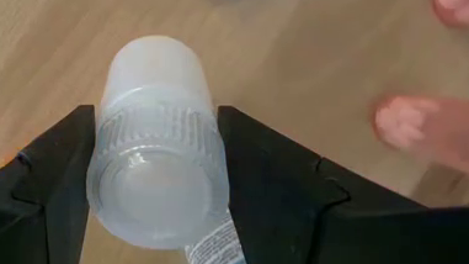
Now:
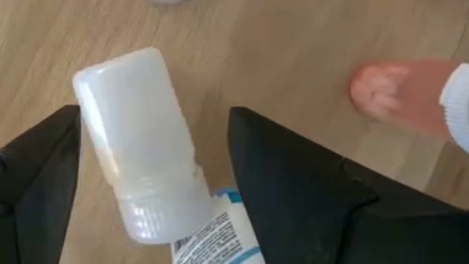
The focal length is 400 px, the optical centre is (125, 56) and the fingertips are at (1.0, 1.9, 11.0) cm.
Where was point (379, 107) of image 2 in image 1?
[402, 136]
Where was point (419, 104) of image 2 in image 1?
[440, 138]
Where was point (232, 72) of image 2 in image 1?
[265, 77]
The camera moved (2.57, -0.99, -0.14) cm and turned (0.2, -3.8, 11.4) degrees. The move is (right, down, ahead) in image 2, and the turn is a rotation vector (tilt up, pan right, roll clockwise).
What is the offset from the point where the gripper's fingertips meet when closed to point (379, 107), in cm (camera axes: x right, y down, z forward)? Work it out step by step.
Same point in image 1: (402, 136)
Lens distortion: small
With the camera's turn undone = (402, 136) rotated by (-0.2, 3.8, -11.4) degrees = (455, 80)
Disparity in x = 455 − 379 = 76 px
Pixels from centre = 455 − 125 = 330 px
Depth = (focal length × move right − pixels from centre × move ahead) / disparity = (400 × 2.57 − 330 × (-0.14)) / 76 = (1028 − (-46.2)) / 76 = 1074.2 / 76 = 14.1 cm
Right of the camera = (x − centre x) × depth / focal length = (379 − 125) × 14.1 / 400 = 9.0 cm
Down from the camera = (y − centre y) × depth / focal length = (107 − 56) × 14.1 / 400 = 1.8 cm
Offset = (right, down, depth) − fingertips = (9.0, 1.8, 14.1) − (1.0, 1.9, 11.0) = (8.0, -0.1, 3.1) cm
If I closed now, would that point be between the fingertips? no
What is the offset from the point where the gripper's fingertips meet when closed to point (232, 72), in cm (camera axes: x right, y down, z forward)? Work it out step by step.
Same point in image 1: (265, 77)
Lens distortion: small
With the camera's turn undone = (265, 77) rotated by (-0.2, 3.8, -11.4) degrees = (297, 47)
Disparity in x = 297 − 232 = 65 px
Pixels from centre = 297 − 125 = 172 px
Depth = (focal length × move right − pixels from centre × move ahead) / disparity = (400 × 2.57 − 172 × (-0.14)) / 65 = (1028 − (-24.08)) / 65 = 1052.08 / 65 = 16.2 cm
Right of the camera = (x − centre x) × depth / focal length = (232 − 125) × 16.2 / 400 = 4.3 cm
Down from the camera = (y − centre y) × depth / focal length = (72 − 56) × 16.2 / 400 = 0.6 cm
Offset = (right, down, depth) − fingertips = (4.3, 0.6, 16.2) − (1.0, 1.9, 11.0) = (3.3, -1.3, 5.2) cm
If I closed now, would that point be between the fingertips? no
